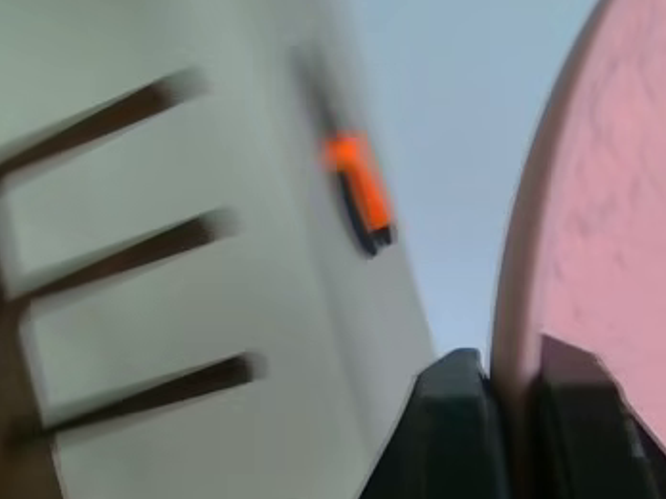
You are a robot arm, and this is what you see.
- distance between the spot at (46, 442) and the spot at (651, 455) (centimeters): 19.7
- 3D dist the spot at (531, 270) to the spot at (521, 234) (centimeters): 0.5
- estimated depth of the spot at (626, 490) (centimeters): 6.4
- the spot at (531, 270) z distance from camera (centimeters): 8.3
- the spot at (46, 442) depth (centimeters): 22.5
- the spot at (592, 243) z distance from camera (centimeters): 11.6
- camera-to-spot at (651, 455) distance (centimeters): 6.8
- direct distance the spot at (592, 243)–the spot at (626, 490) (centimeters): 5.9
